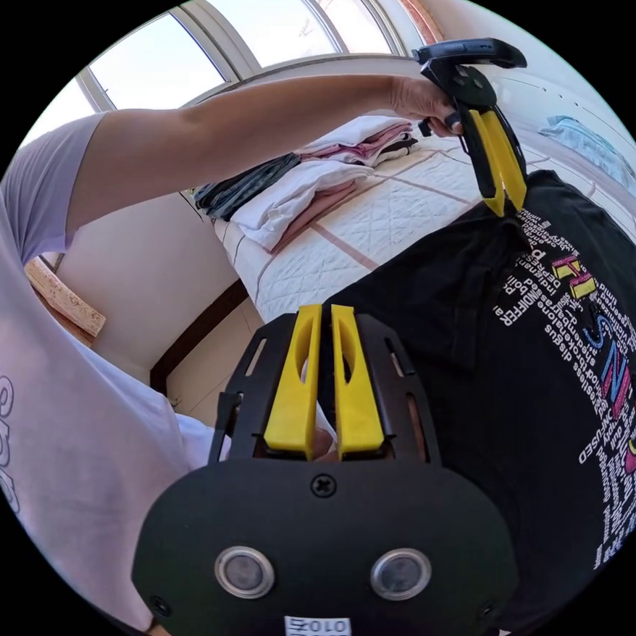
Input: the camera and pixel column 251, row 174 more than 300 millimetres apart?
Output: Yes
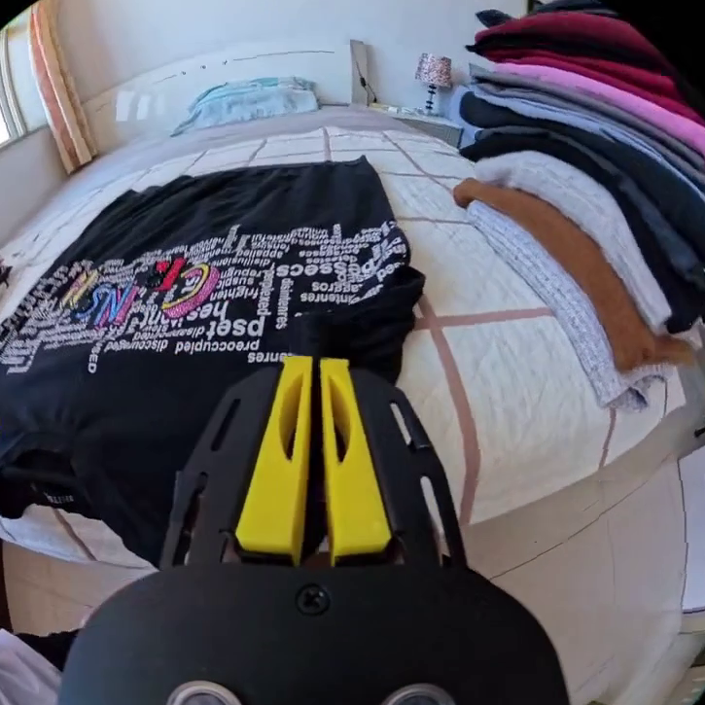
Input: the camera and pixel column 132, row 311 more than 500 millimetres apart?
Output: No
